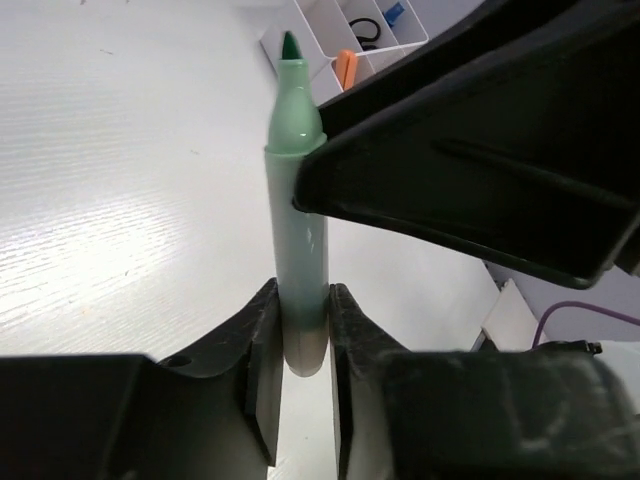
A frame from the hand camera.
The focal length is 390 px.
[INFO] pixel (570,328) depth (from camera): 68.8cm
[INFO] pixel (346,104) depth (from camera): 11.1cm
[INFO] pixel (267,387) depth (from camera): 9.1cm
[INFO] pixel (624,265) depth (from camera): 10.1cm
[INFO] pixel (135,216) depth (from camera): 28.5cm
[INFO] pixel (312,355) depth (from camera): 13.1cm
